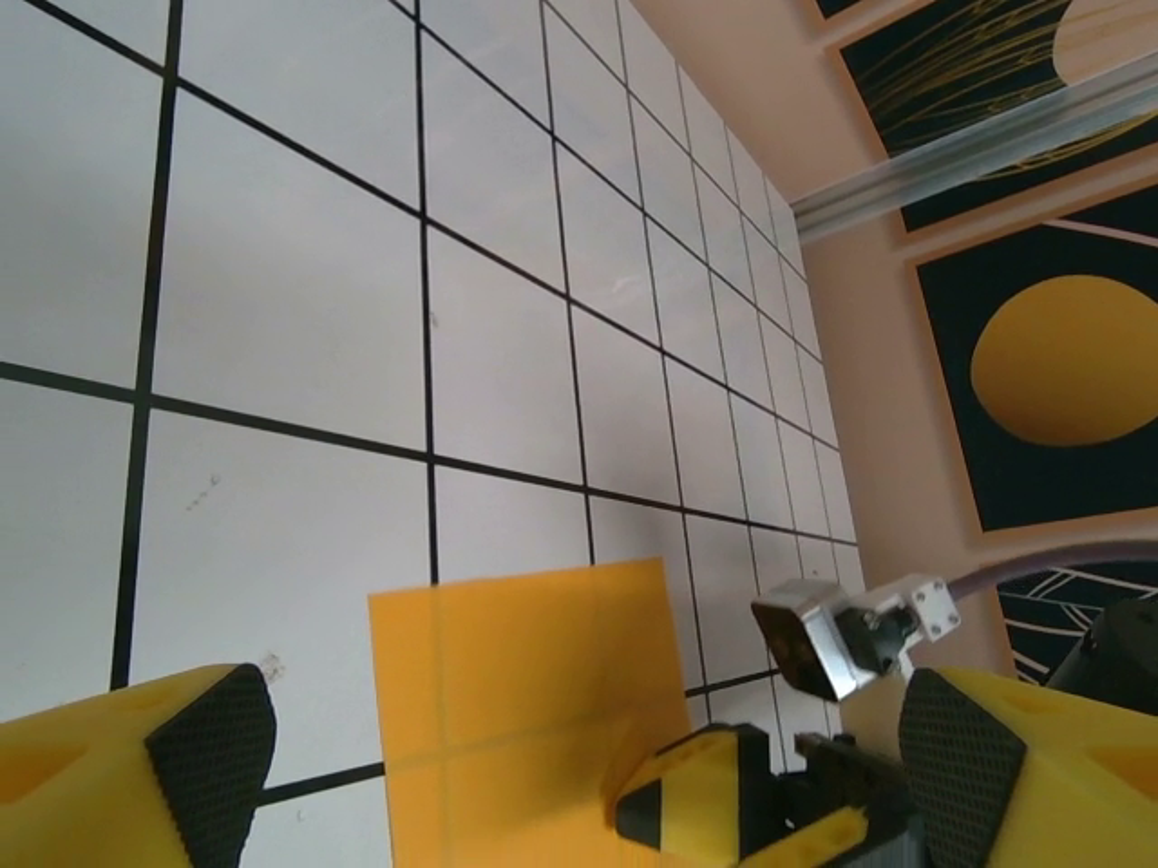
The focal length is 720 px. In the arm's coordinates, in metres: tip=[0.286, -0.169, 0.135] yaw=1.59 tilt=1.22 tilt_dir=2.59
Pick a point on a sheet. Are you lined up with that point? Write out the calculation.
Sheet: at (507, 688)
Going straight down, the gripper lands at: (117, 731)
Error right in the image ≈ 0.132 m
Error up in the image ≈ 0.021 m
Image right, in the arm's axes = (cos(yaw), sin(yaw)) = (cos(1.59), sin(1.59)) = (-0.019, 1.000)
Image up, in the arm's axes = (-sin(yaw), cos(yaw)) = (-1.000, -0.019)
Move = error right · image right + error up · image up = 0.132 · (-0.019, 1.000) + 0.021 · (-1.000, -0.019) = (-0.024, 0.132) m
Goal = tip + move = (0.286, -0.169) + (-0.024, 0.132) = (0.262, -0.037) m
Distance to move = √((-0.024)² + 0.132²) = 0.134 m
Lined up (within 0.02 m)? 0.134 ≥ 0.02, so no
